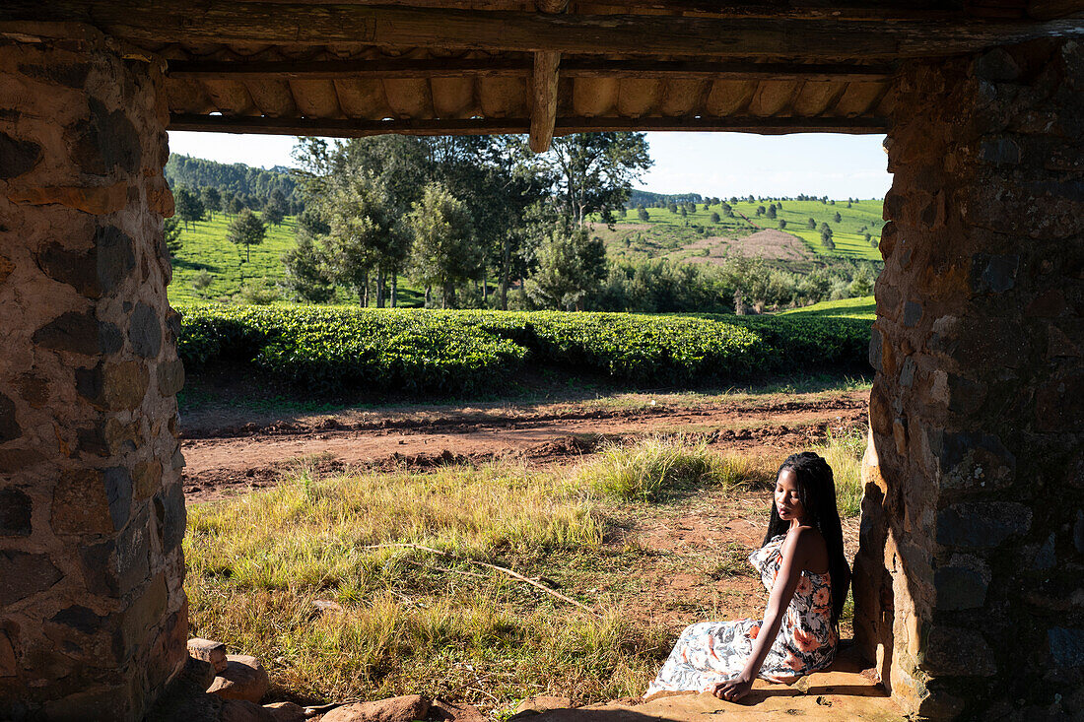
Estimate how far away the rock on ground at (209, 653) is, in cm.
326.0
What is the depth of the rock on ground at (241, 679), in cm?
319.5
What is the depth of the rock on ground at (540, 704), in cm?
321.3
